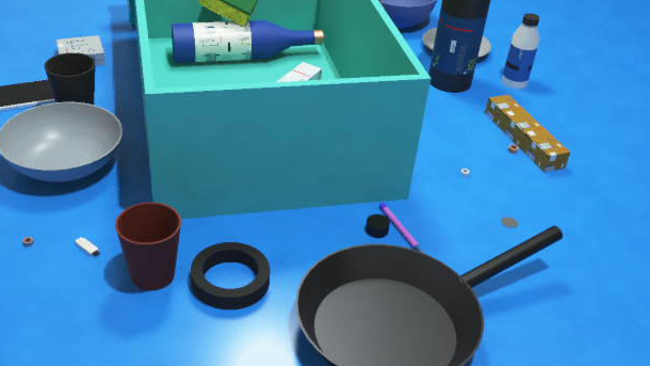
> checking depth order, the box @ (526, 133) or the surface at (149, 33) nearer the camera?
the box @ (526, 133)
> Determine the distance from the cup @ (71, 84) to the box @ (526, 133).
78 cm
> Give me the range from the camera to the pan @ (399, 312).
102 cm
> More than 80 cm between the camera and the surface at (549, 126)? Write 1 for yes and 0 for no.
1
> the surface at (389, 133) further than 210 cm from cam
Write 1 for yes and 0 for no.
0
> The surface at (535, 134) is how far from the camera?
134 cm
